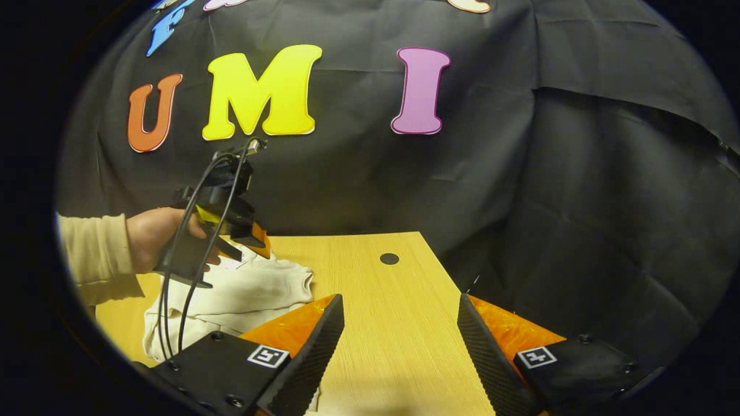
The point at (560, 165) sits 55.3 centimetres from the camera.
With the point at (368, 320) set to zero depth, the point at (293, 90) sits at 12.6 centimetres.
The distance from the camera to the point at (503, 351) is 6.9 centimetres.
The distance separating the point at (293, 90) and the point at (420, 318) is roughly 75.2 centimetres.
